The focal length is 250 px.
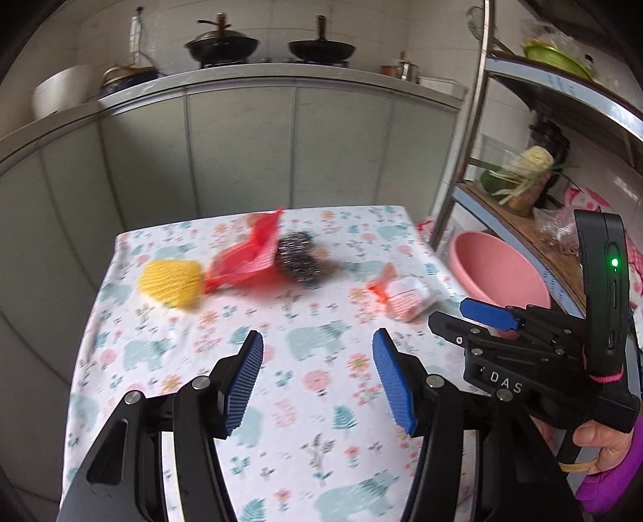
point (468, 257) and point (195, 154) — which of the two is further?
point (195, 154)

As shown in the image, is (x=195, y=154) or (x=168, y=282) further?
(x=195, y=154)

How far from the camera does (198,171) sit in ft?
2.669

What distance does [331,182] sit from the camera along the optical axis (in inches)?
39.74

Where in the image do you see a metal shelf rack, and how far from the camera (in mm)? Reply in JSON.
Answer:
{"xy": [519, 217], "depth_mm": 462}

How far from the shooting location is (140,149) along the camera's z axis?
664 millimetres

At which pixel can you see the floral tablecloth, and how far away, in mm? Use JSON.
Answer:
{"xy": [306, 386], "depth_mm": 203}

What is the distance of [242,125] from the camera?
2.459 ft

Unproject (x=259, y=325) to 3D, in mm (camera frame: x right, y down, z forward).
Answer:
(-63, 55, 248)

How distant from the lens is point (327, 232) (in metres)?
0.381

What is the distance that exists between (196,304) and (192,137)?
0.772 m

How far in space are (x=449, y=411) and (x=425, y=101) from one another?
116.2 centimetres

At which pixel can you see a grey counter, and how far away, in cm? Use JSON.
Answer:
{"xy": [241, 121], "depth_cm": 73.7}

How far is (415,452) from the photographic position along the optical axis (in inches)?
6.12

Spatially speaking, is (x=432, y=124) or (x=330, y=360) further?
(x=432, y=124)

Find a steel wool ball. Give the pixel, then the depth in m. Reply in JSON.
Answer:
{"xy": [297, 255], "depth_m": 0.272}

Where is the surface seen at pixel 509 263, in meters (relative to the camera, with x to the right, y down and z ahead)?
(0.398, -0.020, 0.408)

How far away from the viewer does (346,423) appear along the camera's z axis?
0.585 ft

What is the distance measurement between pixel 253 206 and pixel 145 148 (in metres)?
0.527

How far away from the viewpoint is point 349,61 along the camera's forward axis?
1.034 metres

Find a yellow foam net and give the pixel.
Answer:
(171, 283)

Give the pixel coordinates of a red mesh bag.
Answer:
[245, 251]

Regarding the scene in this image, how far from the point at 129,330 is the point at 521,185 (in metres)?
0.775
